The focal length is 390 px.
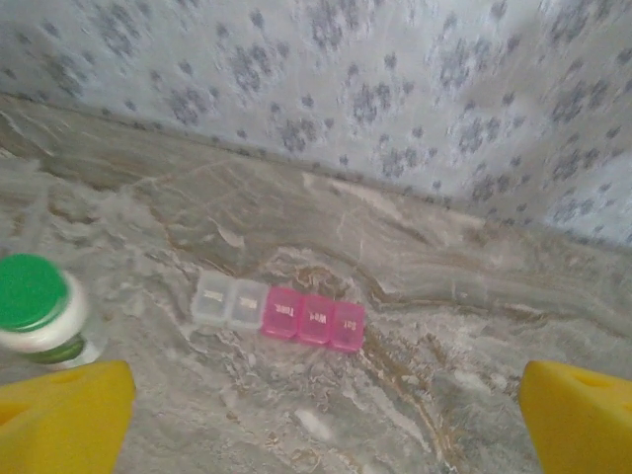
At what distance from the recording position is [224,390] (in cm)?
30.3

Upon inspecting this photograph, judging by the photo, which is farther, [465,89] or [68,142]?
[68,142]

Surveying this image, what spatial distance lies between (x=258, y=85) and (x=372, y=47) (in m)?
0.112

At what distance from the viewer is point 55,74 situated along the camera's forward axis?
0.376 m

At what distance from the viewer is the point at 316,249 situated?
38.9 centimetres

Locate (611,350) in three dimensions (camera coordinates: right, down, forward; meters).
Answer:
(0.322, 0.125, 0.424)

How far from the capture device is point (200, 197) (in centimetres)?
38.4

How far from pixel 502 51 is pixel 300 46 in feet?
0.553

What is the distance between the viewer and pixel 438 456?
320 mm

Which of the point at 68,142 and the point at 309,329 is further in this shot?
the point at 68,142

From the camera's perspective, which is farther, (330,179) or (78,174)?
(330,179)

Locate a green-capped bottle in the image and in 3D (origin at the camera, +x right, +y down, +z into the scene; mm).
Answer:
[36, 306], at (-151, 37, 203)

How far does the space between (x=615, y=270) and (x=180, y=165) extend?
1.782 feet

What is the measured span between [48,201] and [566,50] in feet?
1.506

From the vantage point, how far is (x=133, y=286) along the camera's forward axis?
0.324 meters

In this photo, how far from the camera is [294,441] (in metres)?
0.297

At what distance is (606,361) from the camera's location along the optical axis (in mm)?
414

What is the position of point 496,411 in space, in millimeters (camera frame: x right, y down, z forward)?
(161, 160, 353)
